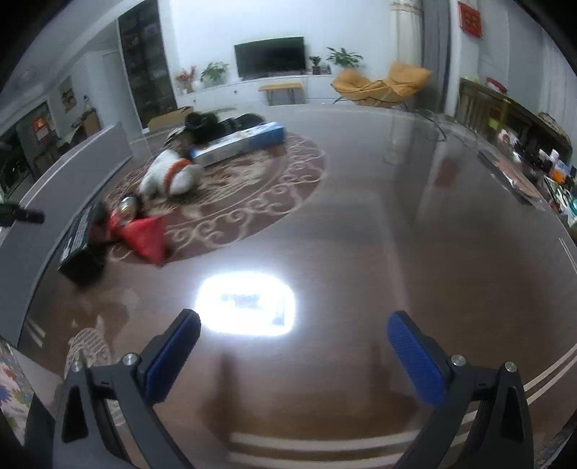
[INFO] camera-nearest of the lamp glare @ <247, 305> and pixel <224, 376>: pixel <224, 376>
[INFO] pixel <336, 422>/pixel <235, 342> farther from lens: pixel <235, 342>
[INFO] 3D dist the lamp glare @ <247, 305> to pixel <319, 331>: 5.4 centimetres
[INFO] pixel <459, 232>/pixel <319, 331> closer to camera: pixel <319, 331>
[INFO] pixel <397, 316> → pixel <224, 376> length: 10.9 centimetres
